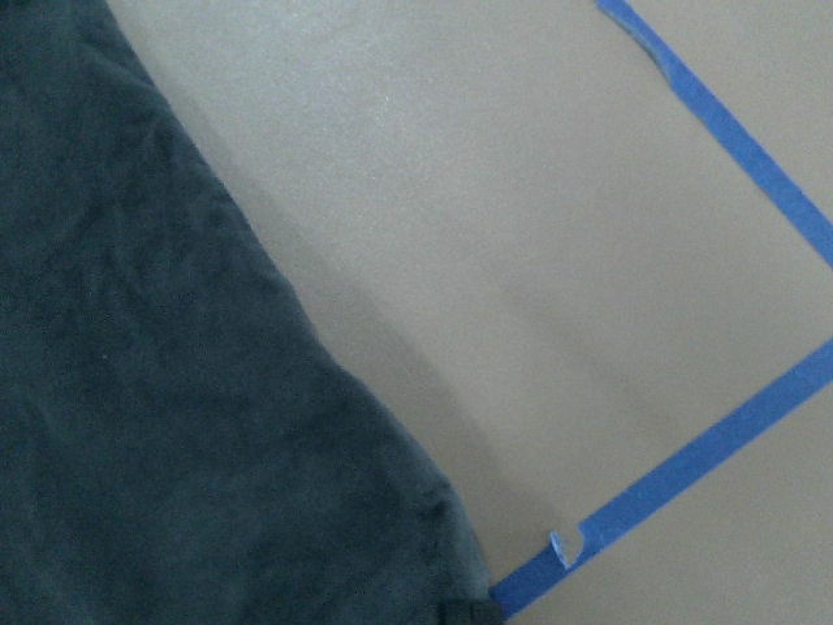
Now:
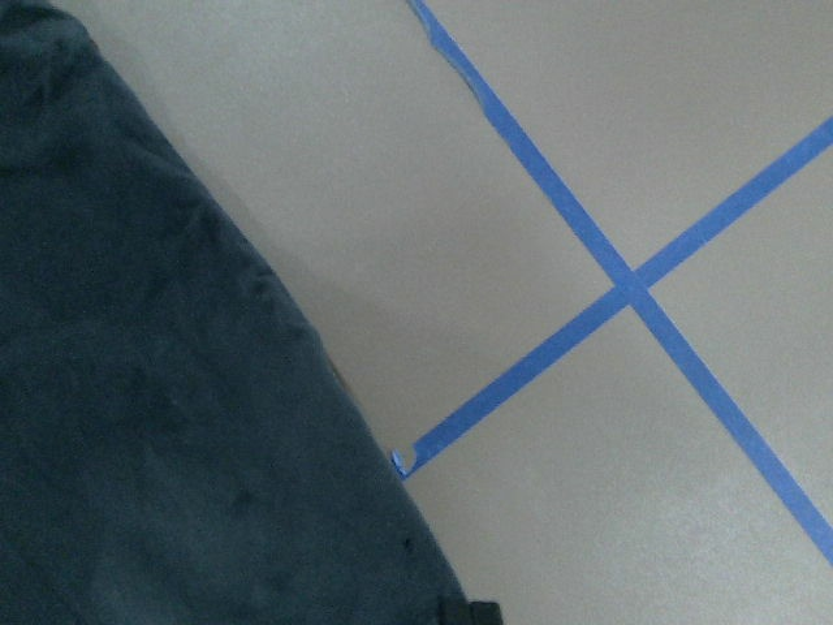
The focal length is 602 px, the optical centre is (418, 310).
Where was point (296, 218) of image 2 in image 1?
[423, 212]
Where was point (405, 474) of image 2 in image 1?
[567, 568]
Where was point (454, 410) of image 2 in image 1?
[639, 477]
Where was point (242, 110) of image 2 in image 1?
[364, 85]
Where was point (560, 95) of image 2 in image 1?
[771, 64]
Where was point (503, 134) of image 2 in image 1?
[696, 111]
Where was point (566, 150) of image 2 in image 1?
[785, 130]
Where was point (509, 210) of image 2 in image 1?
[709, 205]
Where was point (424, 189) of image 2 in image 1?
[592, 178]
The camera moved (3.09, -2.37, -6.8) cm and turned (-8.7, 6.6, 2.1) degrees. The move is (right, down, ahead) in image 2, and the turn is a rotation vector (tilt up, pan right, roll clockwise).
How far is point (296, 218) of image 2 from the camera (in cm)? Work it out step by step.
Same point in image 1: (423, 212)
Lens distortion: small
Without the rotation = (423, 212) rotated by (8.7, -6.6, -2.1) degrees = (347, 115)
Disparity in y = 115 - 218 = -103 px
Pixels from centre = 115 - 310 = -195 px
Depth = (focal length × move down - pixels from centre × move ahead) / disparity = (602 × (-2.37) - (-195) × (-6.8)) / (-103) = (-1426.74 - 1326) / (-103) = -2752.74 / (-103) = 26.7 cm
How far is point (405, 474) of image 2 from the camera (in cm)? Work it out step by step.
Same point in image 1: (567, 568)
Lens distortion: small
Without the rotation = (567, 568) rotated by (8.7, -6.6, -2.1) degrees = (497, 457)
Disparity in x = 497 - 405 = 92 px
Pixels from centre = 497 - 418 = 79 px
Depth = (focal length × move right - pixels from centre × move ahead) / disparity = (602 × 3.09 - 79 × (-6.8)) / 92 = (1860.18 - (-537.2)) / 92 = 2397.38 / 92 = 26.1 cm
